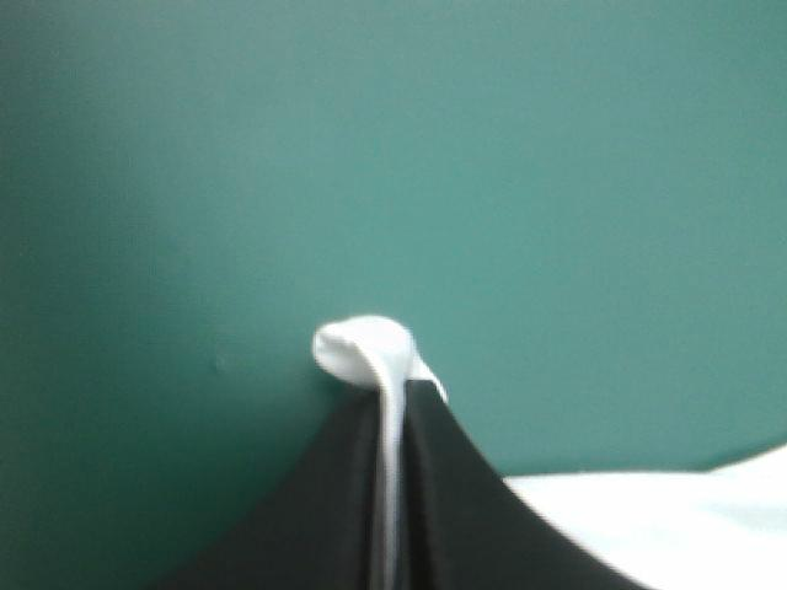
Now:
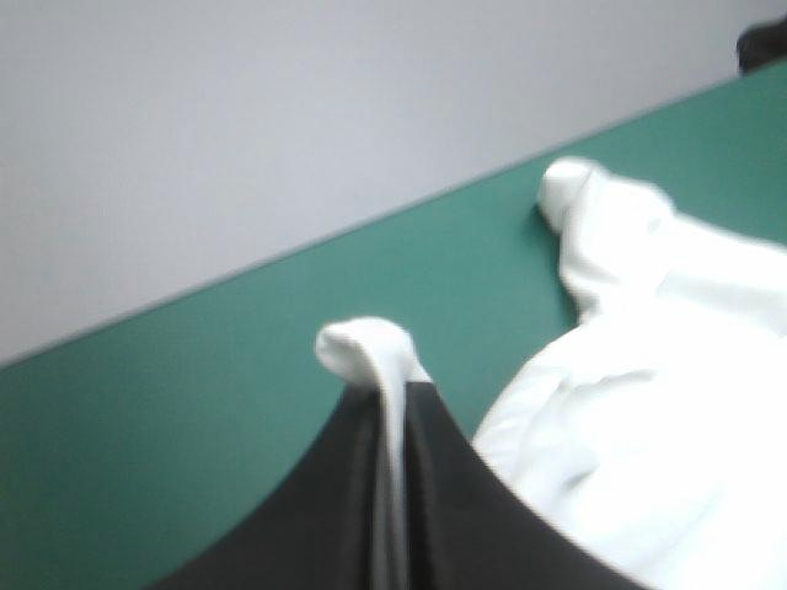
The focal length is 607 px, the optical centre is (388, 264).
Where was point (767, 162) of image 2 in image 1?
out of view
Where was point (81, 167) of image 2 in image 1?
out of view
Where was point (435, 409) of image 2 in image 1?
on the gripper
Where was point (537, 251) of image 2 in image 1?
out of view
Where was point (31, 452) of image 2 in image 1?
out of view
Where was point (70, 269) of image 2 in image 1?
out of view
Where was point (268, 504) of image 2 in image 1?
on the gripper
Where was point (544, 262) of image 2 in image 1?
out of view
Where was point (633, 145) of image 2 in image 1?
out of view
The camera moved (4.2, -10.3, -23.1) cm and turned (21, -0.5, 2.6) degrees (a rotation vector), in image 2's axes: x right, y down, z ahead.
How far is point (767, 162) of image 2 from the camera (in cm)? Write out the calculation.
Match in image 1: out of view, so can't triangulate
Depth ≈ 57.2 cm
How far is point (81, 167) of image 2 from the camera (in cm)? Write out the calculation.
Match in image 1: out of view, so can't triangulate
Depth ≈ 49.7 cm
